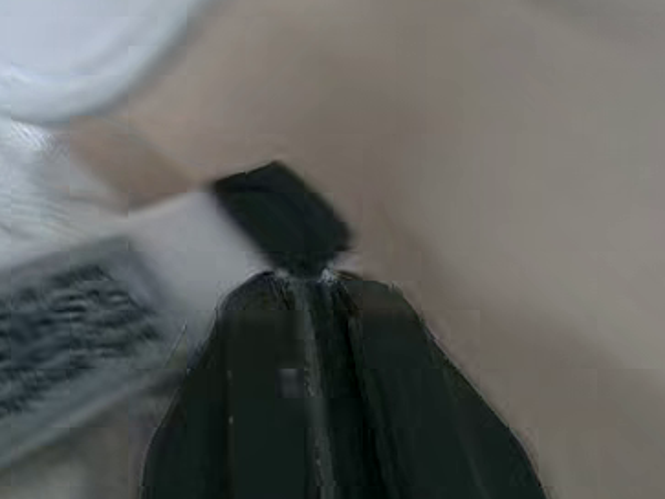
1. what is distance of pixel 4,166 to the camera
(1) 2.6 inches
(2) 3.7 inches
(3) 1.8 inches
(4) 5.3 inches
(2)
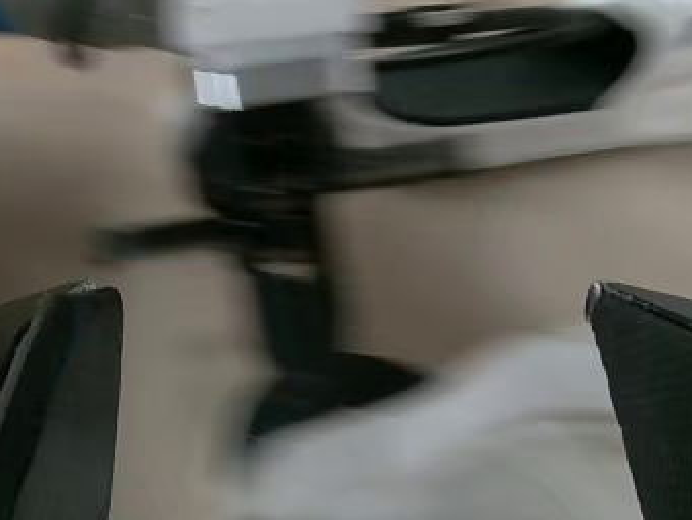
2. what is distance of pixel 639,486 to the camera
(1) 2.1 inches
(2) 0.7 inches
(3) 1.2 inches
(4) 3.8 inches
(4)
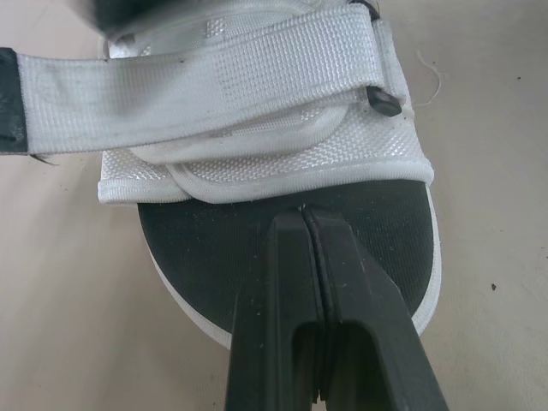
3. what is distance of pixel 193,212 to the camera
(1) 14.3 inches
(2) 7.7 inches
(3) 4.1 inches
(3)
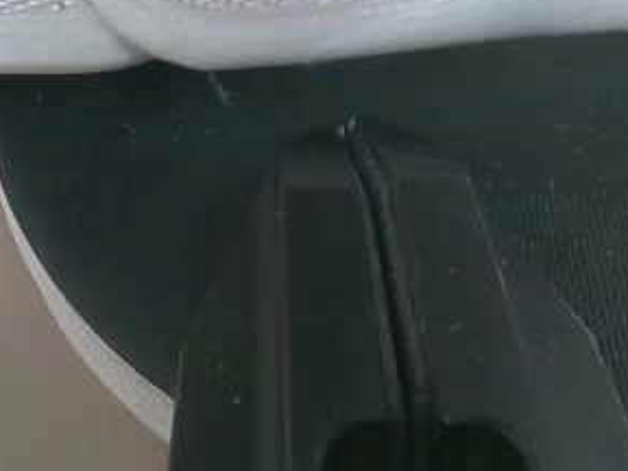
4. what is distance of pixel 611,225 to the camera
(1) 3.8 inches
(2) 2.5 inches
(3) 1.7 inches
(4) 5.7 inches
(1)
